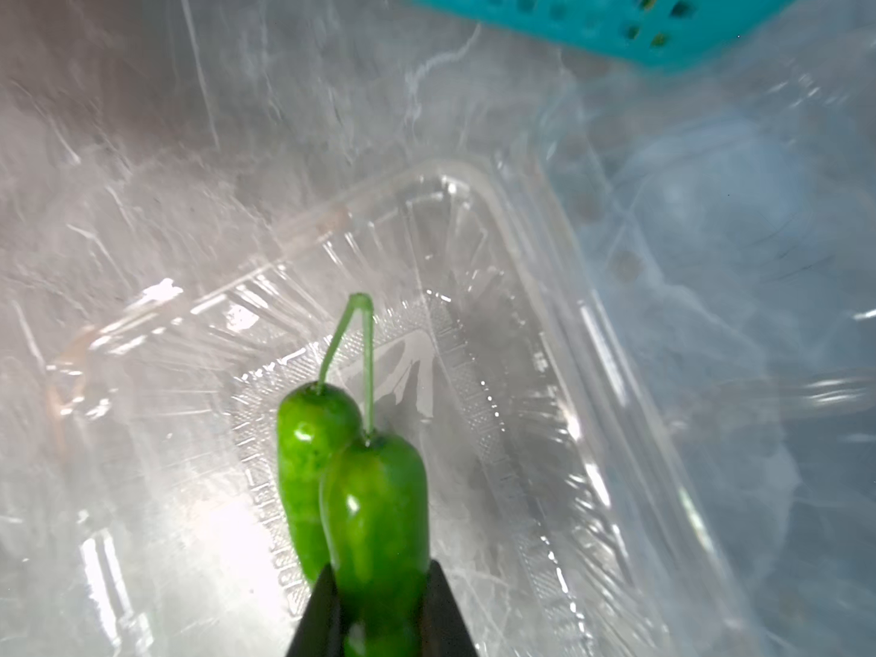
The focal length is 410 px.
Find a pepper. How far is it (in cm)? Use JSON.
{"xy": [366, 574], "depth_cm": 7.7}
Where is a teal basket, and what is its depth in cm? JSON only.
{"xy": [644, 31], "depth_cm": 13.0}
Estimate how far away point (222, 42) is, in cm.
17.5
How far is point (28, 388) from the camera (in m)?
0.18
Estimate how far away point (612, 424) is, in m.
0.14
